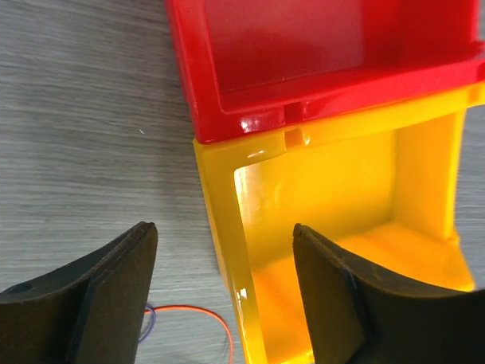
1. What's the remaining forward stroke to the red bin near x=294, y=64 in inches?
Approximately 3.8 inches.
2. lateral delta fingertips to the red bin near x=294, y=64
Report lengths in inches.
1.6 inches to the right, more or less.
